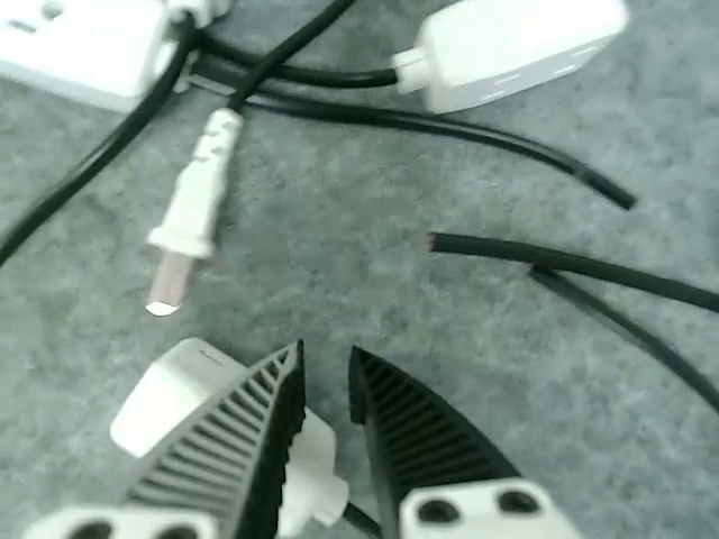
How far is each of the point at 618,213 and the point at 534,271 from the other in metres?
0.027

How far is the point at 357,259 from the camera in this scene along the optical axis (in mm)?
126

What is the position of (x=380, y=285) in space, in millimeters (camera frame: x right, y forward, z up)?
(8, 126, -5)

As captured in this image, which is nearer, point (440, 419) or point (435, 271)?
point (440, 419)

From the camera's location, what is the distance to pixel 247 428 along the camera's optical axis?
0.090 m

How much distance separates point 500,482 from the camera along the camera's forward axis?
0.075 metres

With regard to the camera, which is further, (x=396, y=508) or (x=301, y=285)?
(x=301, y=285)

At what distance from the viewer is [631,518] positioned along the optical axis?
0.132m

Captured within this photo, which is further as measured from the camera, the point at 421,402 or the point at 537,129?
the point at 537,129

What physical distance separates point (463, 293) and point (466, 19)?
0.207ft

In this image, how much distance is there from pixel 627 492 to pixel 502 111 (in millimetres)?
103

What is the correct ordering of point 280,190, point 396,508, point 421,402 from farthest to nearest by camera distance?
1. point 280,190
2. point 421,402
3. point 396,508

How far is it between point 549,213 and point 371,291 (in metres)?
0.050

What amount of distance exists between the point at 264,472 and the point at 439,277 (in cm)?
6.5

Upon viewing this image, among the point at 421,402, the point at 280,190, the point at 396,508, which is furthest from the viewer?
the point at 280,190

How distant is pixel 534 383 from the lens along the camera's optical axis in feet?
0.430

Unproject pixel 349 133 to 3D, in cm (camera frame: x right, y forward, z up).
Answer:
(0.0, 12.6, 3.2)

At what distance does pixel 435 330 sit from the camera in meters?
0.128

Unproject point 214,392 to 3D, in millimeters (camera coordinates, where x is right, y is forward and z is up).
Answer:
(-28, 106, -26)

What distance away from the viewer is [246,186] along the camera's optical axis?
4.88 inches

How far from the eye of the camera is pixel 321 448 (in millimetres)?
116

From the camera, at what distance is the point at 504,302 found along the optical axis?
5.13 inches

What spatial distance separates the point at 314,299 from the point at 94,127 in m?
0.066
